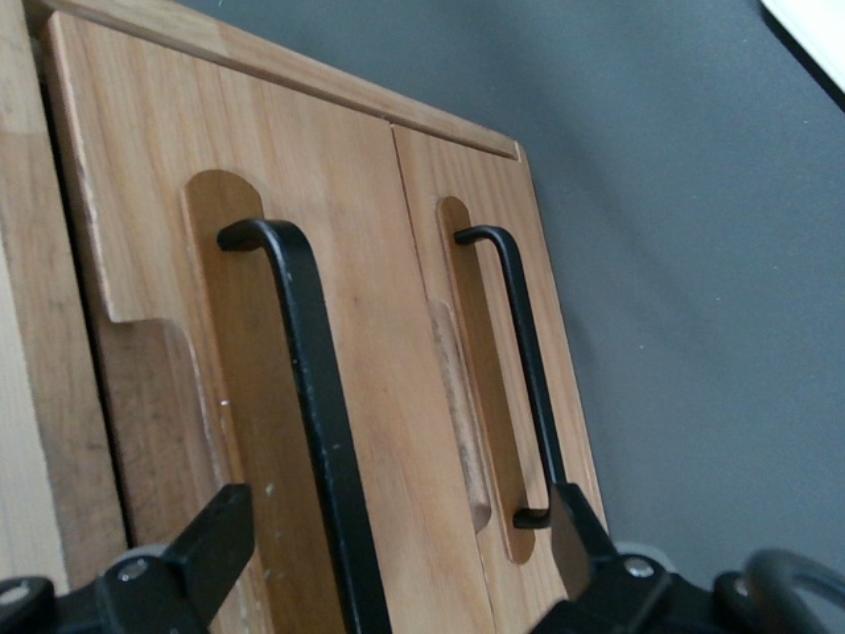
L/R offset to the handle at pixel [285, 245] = 3 centimetres left
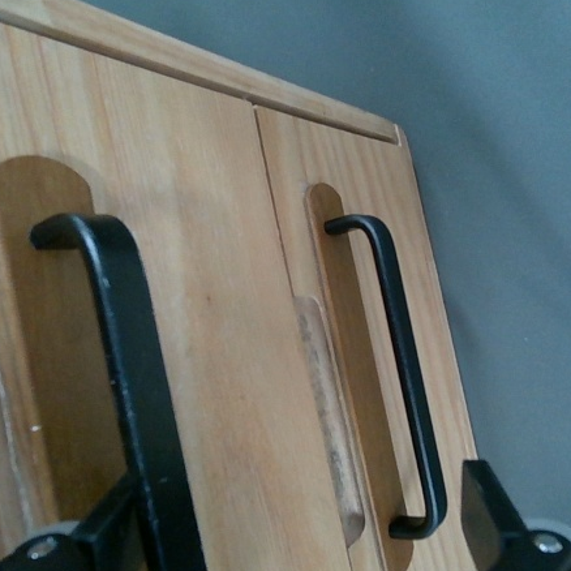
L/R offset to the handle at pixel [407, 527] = 4 centimetres right
